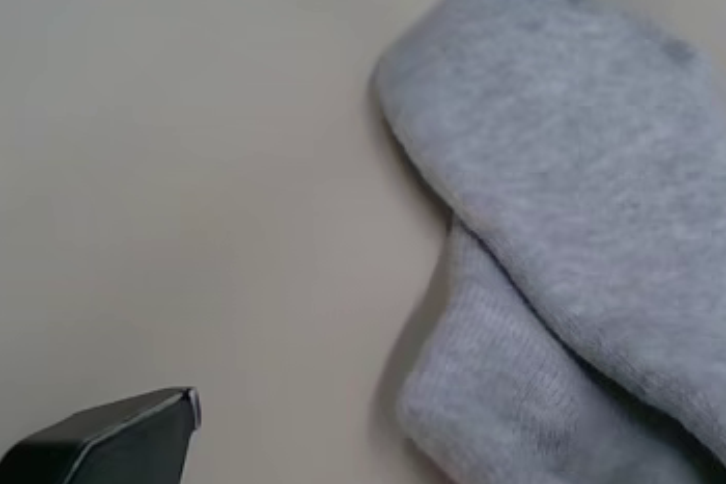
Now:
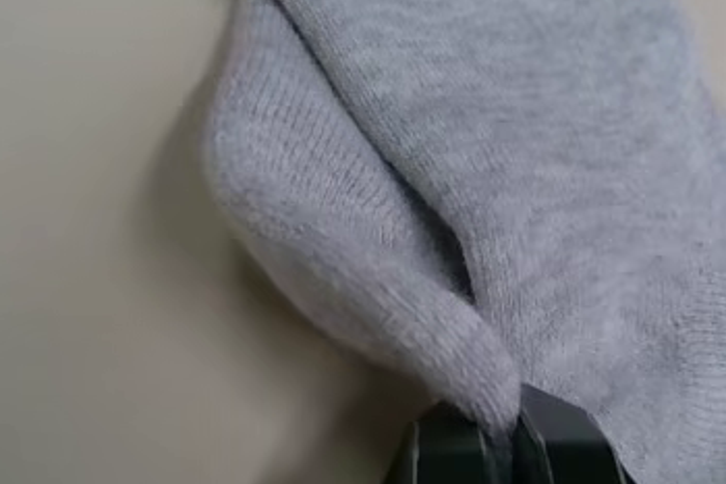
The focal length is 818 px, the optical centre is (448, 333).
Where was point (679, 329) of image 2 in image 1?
out of view
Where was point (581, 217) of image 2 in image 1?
out of view
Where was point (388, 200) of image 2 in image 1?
[605, 412]
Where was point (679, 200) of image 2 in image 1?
out of view
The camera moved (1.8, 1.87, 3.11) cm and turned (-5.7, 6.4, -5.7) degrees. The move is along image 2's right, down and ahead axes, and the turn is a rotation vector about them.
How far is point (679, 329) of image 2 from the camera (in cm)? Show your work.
Match in image 1: out of view, so can't triangulate
Estimated depth ~ 12.3 cm
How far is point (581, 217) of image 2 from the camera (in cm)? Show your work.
Match in image 1: out of view, so can't triangulate
Estimated depth ~ 12.1 cm
